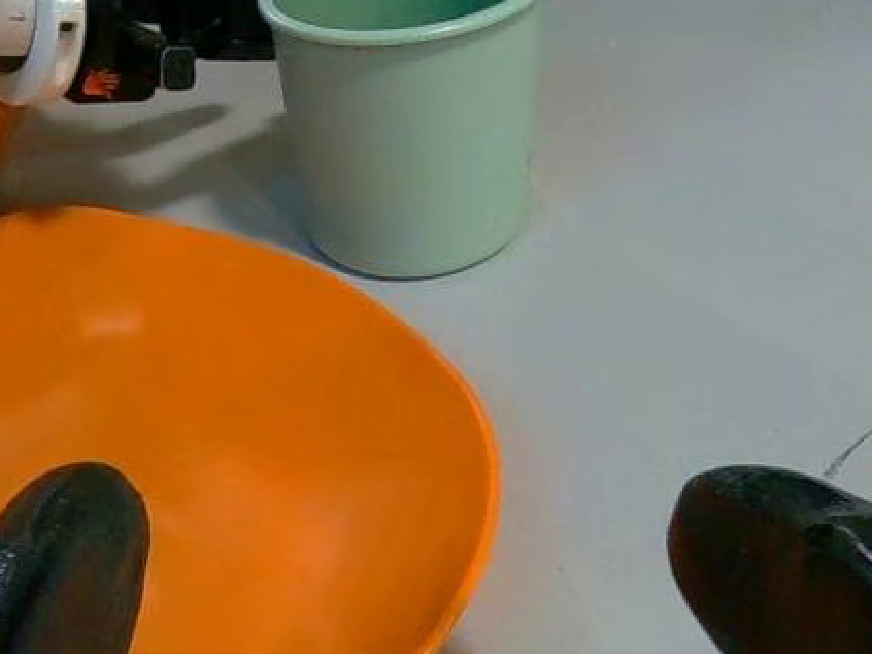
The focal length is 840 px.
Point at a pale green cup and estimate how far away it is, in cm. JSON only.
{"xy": [405, 56], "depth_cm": 22.5}
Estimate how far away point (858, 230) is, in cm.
26.6
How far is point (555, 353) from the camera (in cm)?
24.1
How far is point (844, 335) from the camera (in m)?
0.235
